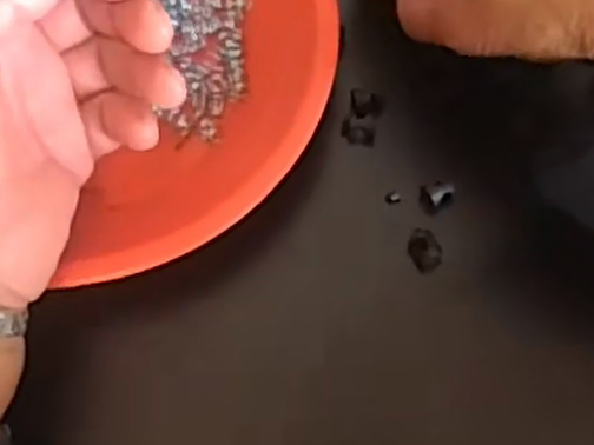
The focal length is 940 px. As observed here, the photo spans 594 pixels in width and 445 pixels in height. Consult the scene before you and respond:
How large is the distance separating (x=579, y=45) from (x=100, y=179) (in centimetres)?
17.4

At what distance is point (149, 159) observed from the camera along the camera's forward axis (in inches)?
13.72

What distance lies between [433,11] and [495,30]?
0.027 metres

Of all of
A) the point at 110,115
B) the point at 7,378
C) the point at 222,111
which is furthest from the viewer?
the point at 222,111

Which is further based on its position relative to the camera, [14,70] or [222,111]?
[222,111]

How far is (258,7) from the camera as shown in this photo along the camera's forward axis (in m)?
0.366

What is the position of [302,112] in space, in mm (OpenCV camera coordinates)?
(2, -39, 333)

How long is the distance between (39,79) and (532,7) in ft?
0.510

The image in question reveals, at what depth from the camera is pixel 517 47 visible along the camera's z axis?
0.976ft

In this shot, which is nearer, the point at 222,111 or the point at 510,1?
the point at 510,1

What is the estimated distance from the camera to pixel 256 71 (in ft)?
1.174

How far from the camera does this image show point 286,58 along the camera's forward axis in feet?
1.157

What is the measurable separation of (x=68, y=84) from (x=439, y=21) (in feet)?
0.411

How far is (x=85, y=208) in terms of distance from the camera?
338 mm

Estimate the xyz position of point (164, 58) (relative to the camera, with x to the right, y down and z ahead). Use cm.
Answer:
(-4.2, -5.2, 29.4)

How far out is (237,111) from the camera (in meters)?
0.354

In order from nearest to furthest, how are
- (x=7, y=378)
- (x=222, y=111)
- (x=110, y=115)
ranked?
(x=7, y=378) → (x=110, y=115) → (x=222, y=111)

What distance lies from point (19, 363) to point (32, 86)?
0.087 m

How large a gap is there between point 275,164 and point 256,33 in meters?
0.066

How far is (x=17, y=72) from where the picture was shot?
0.290 metres

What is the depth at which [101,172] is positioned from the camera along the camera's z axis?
0.348 meters

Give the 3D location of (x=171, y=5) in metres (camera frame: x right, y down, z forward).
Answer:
(-0.049, -0.086, 0.365)
